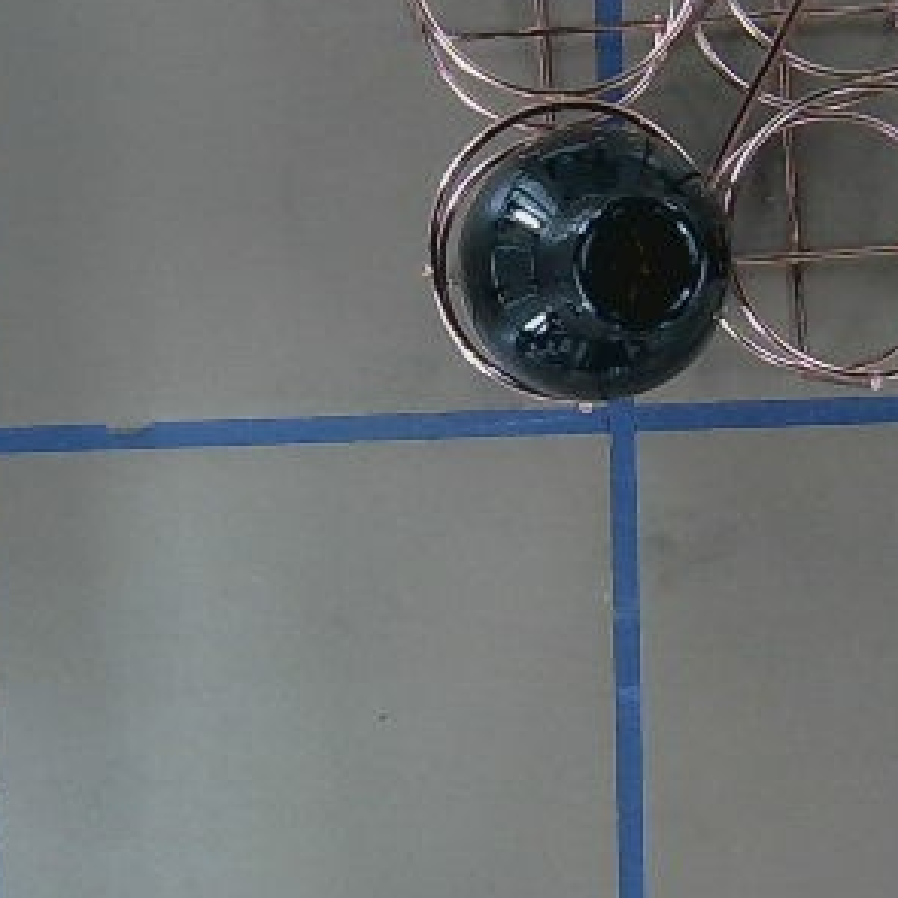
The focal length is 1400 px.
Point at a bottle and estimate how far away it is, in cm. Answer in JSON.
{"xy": [593, 253], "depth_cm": 26.5}
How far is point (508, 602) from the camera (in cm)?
52.7
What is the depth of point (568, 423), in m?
0.523
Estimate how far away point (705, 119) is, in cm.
51.6
